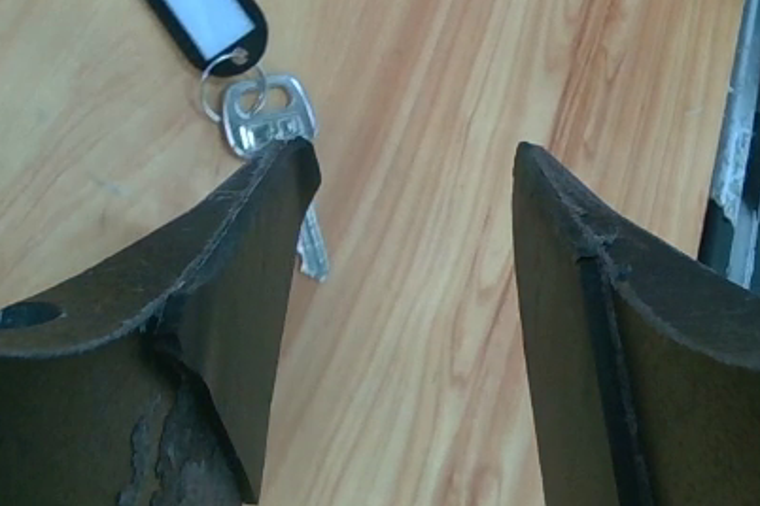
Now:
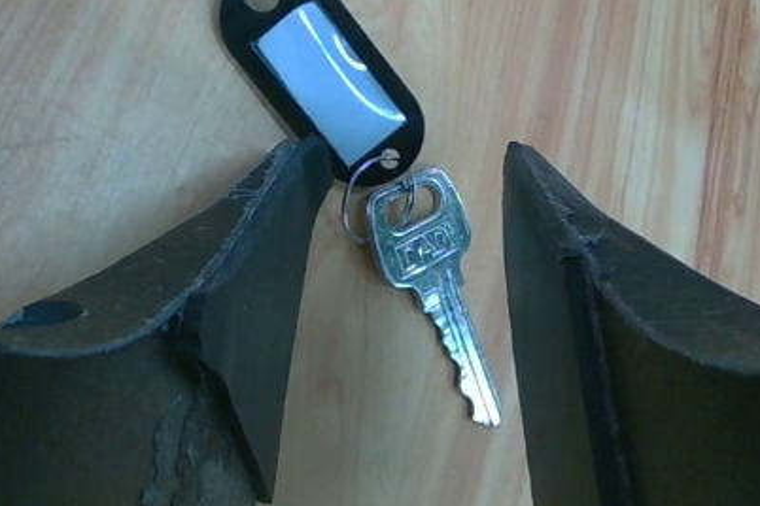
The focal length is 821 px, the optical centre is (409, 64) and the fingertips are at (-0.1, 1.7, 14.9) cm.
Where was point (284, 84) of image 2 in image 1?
out of view
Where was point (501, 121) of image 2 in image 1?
[358, 50]
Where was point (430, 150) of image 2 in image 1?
[282, 58]
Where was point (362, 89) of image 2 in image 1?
[220, 2]
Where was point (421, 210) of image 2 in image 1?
[272, 105]
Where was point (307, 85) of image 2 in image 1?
out of view
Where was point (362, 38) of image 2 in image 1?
out of view
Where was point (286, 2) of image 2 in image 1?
out of view
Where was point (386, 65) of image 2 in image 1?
out of view
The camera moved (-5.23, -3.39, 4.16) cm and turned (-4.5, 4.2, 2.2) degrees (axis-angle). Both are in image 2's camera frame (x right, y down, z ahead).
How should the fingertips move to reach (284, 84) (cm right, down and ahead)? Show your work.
In image 1: out of view, so can't triangulate
Depth by eye ≈ 15.0 cm
Right of the camera = (x − centre x) × depth / focal length = (284 − 409) × 15.0 / 821 = -2.3 cm
Down from the camera = (y − centre y) × depth / focal length = (84 − 64) × 15.0 / 821 = 0.4 cm
Offset = (right, down, depth) − fingertips = (-2.3, 0.4, 15.0) − (-0.1, 1.7, 14.9) = (-2.2, -1.3, 0.1) cm
Between the fingers? maybe
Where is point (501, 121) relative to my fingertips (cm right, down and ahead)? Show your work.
In image 1: (358, 50)
Lens distortion: small
With the camera's turn undone = (358, 50) rotated by (4.5, -4.2, -2.2) degrees = (295, -12)
Disparity in x = 295 − 501 = -206 px
Pixels from centre = 295 − 409 = -114 px
Depth = (focal length × move right − pixels from centre × move ahead) / disparity = (821 × (-5.23) − (-114) × 4.16) / (-206) = (-4293.83 − (-474.24)) / (-206) = -3819.59 / (-206) = 18.5 cm
Right of the camera = (x − centre x) × depth / focal length = (501 − 409) × 18.5 / 821 = 2.1 cm
Down from the camera = (y − centre y) × depth / focal length = (121 − 64) × 18.5 / 821 = 1.3 cm
Offset = (right, down, depth) − fingertips = (2.1, 1.3, 18.5) − (-0.1, 1.7, 14.9) = (2.2, -0.4, 3.6) cm
Between the fingers? no
